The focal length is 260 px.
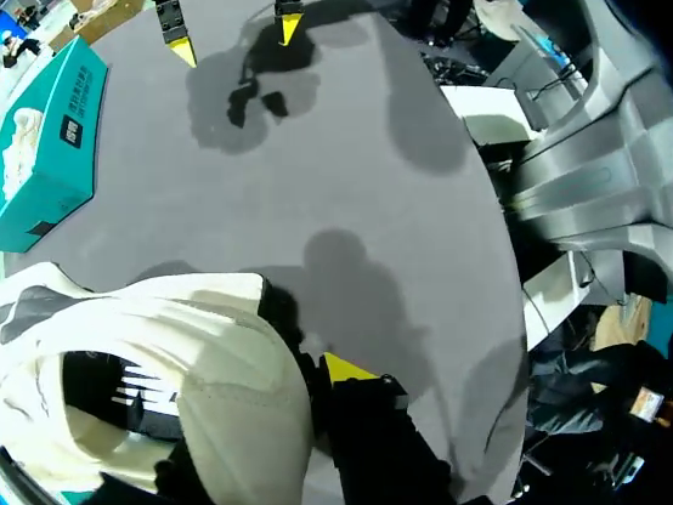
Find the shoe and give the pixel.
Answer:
(176,373)

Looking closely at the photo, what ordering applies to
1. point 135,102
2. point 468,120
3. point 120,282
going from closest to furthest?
point 120,282 → point 135,102 → point 468,120

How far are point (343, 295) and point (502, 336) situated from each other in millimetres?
268

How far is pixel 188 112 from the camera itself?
0.999ft

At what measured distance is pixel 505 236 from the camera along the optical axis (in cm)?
34.3

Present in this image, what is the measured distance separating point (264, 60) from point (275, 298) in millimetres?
379

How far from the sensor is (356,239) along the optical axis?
0.315m

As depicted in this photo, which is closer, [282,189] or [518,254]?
[282,189]

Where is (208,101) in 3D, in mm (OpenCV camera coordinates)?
(-190, -236, 310)

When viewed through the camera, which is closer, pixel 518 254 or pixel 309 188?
pixel 309 188

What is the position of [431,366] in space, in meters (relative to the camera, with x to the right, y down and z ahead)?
(0.134, 0.153, 0.311)

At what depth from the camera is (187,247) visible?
28.9 centimetres

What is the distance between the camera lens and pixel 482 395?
316 millimetres

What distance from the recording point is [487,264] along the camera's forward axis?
33.4cm

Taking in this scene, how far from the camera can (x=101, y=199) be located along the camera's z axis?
274 mm

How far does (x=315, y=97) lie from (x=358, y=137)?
0.092 meters

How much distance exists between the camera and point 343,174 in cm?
32.1

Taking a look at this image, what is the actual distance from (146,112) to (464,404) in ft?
2.299
